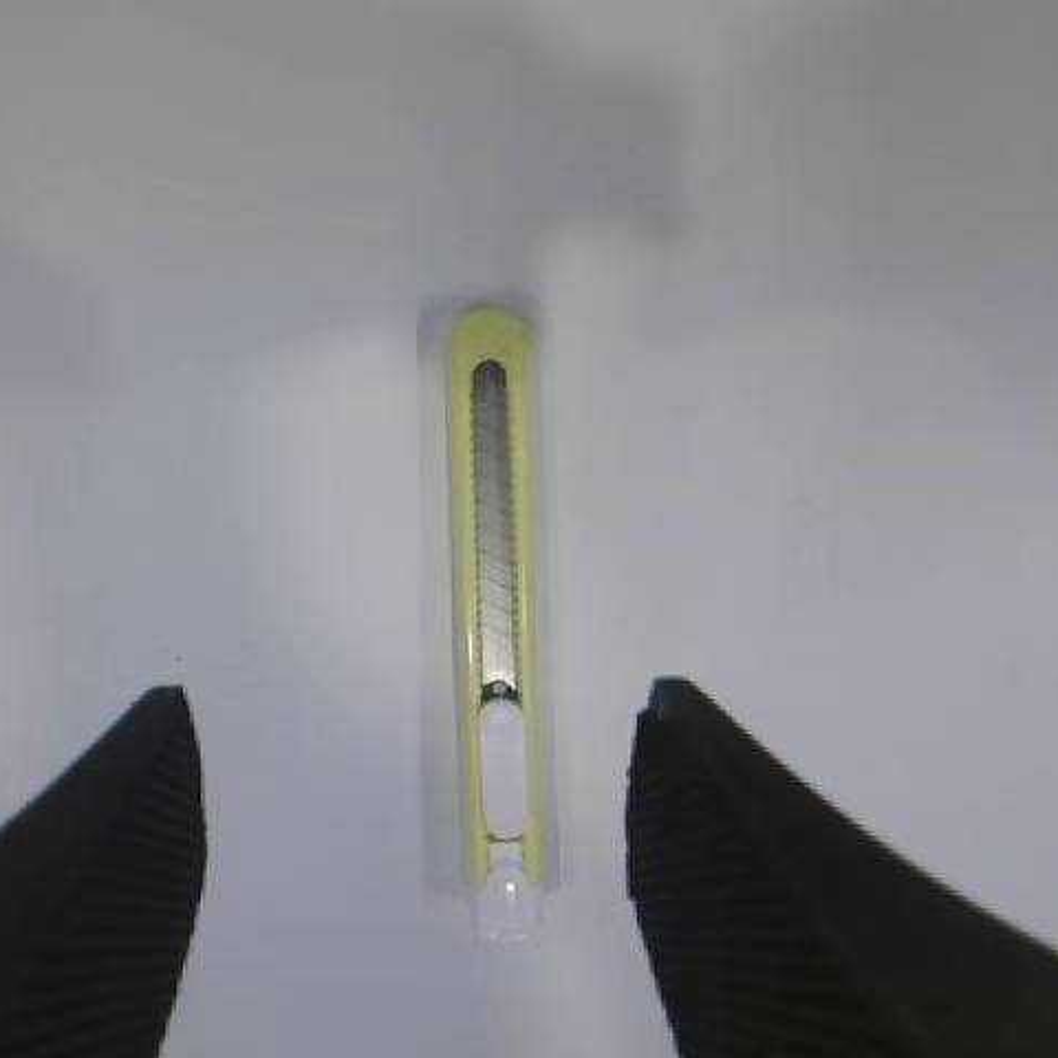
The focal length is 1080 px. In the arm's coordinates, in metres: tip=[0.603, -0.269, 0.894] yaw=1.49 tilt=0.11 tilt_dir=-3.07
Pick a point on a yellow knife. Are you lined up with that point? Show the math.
Yellow knife: at (494, 622)
Where the gripper would land: (407, 466)
Gap right in the image: about 0.016 m
Gap up in the image: about -0.029 m
Image right, in the arm's axes = (cos(yaw), sin(yaw)) = (cos(1.49), sin(1.49)) = (0.081, 0.997)
Image up, in the arm's axes = (-sin(yaw), cos(yaw)) = (-0.997, 0.081)
Move = gap right * image right + gap up * image up = 0.016 * (0.081, 0.997) + (-0.029) * (-0.997, 0.081) = (0.030, 0.014) m
Goal = tip + move = (0.603, -0.269) + (0.030, 0.014) = (0.633, -0.255) m
Length of the move = sqrt(0.030^2 + 0.014^2) = 0.033 m
Lined up (within 0.02 m)? 0.033 >= 0.02, so no
